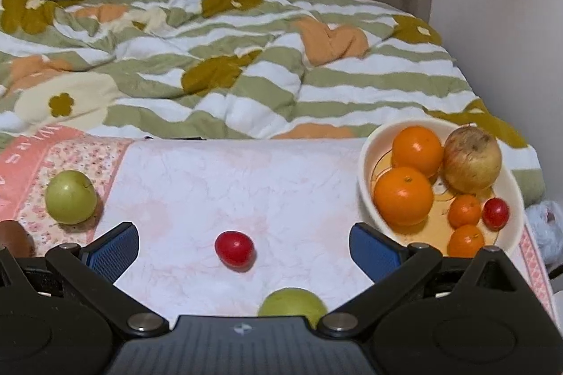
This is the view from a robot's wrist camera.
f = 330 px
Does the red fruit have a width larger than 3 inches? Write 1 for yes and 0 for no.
0

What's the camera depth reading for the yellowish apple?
10.7 inches.

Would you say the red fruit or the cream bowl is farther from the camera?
The cream bowl.

